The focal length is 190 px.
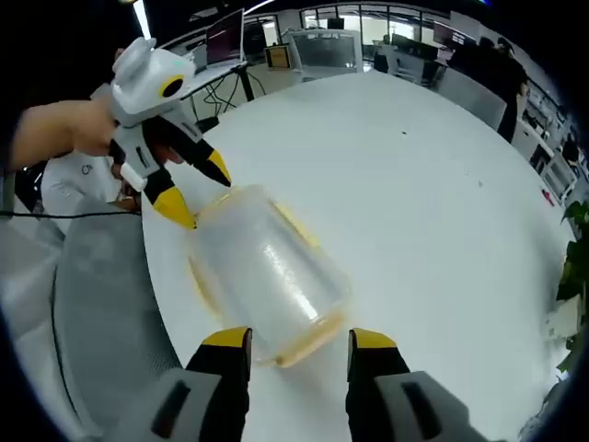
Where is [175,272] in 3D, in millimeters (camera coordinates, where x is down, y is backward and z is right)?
(60, -259, -189)

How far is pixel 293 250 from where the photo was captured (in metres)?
0.246

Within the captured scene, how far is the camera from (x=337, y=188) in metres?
0.288

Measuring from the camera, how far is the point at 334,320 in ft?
0.639

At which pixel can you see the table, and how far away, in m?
[414,184], 0.272 m

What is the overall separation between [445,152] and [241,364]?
1.599ft

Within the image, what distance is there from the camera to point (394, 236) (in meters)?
0.235

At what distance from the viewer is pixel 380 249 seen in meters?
0.229

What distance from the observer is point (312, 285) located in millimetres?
219

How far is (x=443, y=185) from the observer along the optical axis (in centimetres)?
26.3

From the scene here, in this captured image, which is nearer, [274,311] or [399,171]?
[274,311]

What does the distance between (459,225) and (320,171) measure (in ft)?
0.817

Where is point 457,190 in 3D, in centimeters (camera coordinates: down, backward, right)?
(-7.9, -25.4, 29.4)

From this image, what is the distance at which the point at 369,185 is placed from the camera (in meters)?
0.282

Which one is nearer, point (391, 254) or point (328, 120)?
point (391, 254)

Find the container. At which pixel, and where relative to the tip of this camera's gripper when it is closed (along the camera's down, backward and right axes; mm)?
[267,275], offset (-3, -107, -46)

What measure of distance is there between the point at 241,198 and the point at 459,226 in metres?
0.356

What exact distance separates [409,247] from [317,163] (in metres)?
0.205

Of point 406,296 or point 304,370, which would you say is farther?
point 406,296

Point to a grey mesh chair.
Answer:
[100,322]
